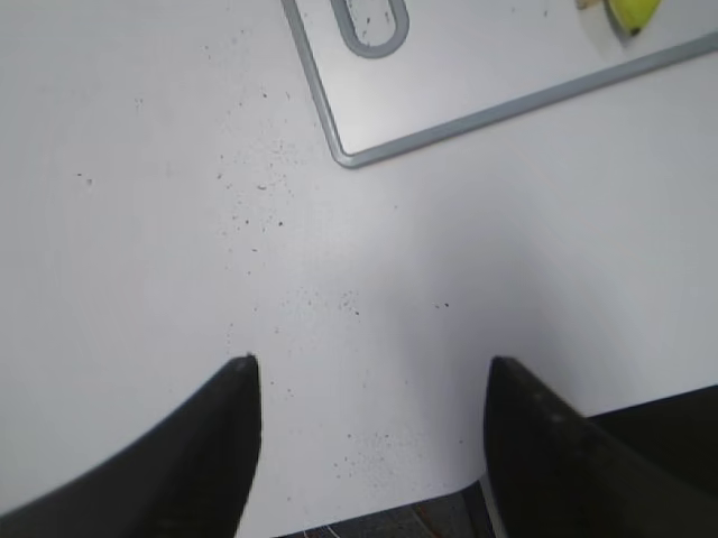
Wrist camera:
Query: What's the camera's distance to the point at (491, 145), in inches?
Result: 12.9 inches
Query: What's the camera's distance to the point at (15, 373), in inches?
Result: 14.1 inches
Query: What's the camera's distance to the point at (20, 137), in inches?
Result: 13.8 inches
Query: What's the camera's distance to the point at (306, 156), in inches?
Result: 13.3 inches
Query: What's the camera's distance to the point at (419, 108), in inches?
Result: 12.8 inches
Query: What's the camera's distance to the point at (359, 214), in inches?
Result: 13.2 inches
